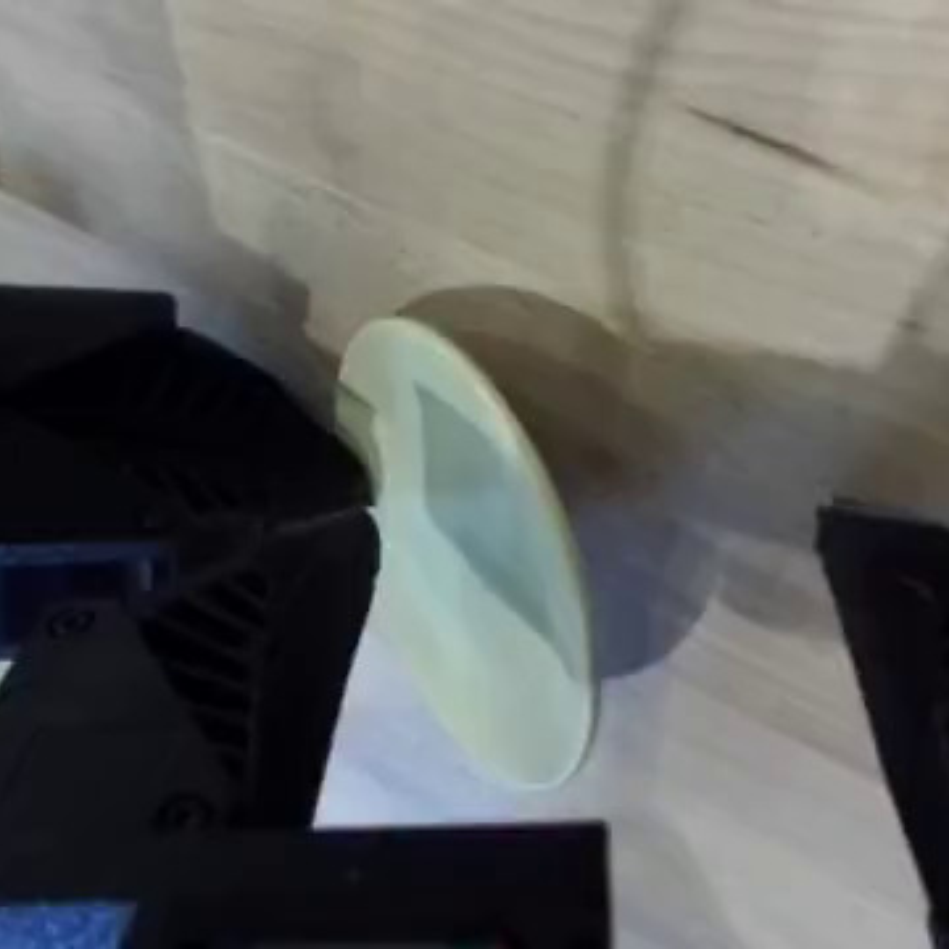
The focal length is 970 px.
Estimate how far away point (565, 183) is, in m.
0.201
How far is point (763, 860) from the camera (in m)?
0.270
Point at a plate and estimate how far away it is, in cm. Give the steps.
Position in the image: (488, 570)
Endpoints: (420, 322), (527, 790)
Apparent span = sqrt((527 - 420)^2 + (790 - 322)^2) = 480 px
Real span: about 11.2 cm
Distance = focal length * real span / apparent span = 970 * 11.2 / 480 = 22.6 cm
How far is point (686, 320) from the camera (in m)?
0.204
